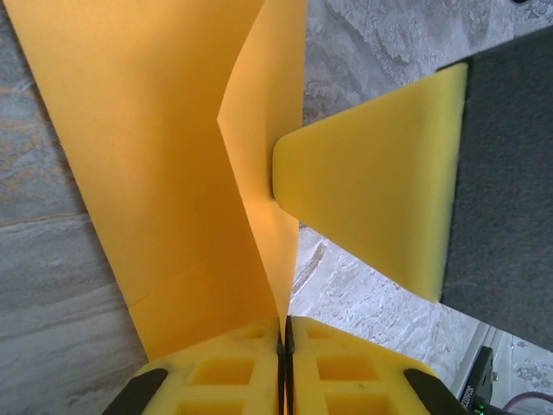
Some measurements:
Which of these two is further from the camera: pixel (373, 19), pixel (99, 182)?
Pixel (373, 19) is the farther one.
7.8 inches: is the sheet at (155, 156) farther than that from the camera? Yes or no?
No
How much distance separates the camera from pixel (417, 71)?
The depth is 7.8 inches.
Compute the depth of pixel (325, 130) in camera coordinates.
About 2.5 inches from the camera.
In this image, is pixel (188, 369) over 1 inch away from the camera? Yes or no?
Yes
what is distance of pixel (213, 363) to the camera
It's about 2.7 inches away.
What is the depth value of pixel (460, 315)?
It's 12.1 inches away.
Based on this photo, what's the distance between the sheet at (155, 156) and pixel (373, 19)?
About 5.1 inches, straight-line.
